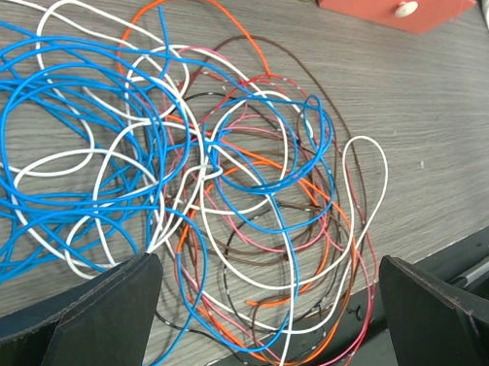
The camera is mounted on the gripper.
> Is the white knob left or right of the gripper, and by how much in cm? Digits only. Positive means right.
13.0
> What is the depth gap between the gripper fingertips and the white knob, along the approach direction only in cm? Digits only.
30.9
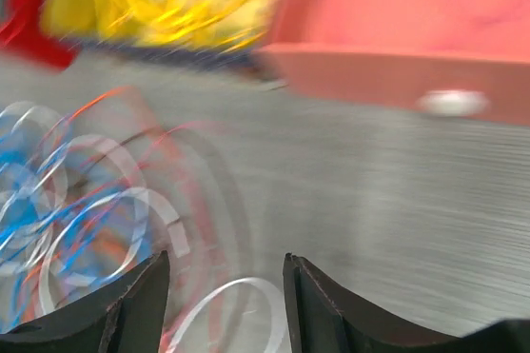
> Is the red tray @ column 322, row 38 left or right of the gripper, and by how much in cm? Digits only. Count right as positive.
5.7
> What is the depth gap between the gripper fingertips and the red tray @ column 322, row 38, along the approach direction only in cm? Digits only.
15.2
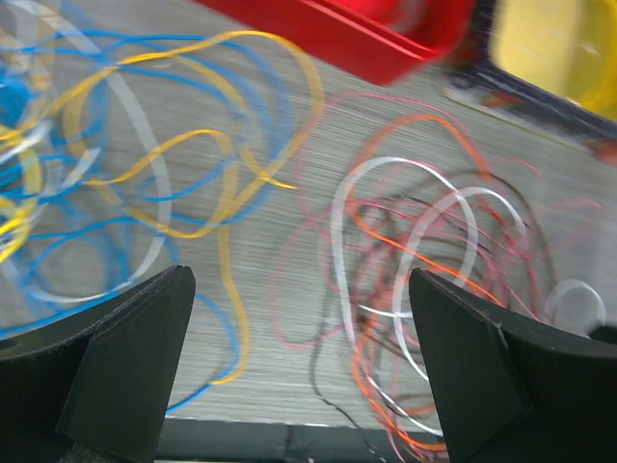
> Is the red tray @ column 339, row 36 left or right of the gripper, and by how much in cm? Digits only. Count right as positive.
2.3
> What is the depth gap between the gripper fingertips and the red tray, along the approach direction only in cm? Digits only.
14.9
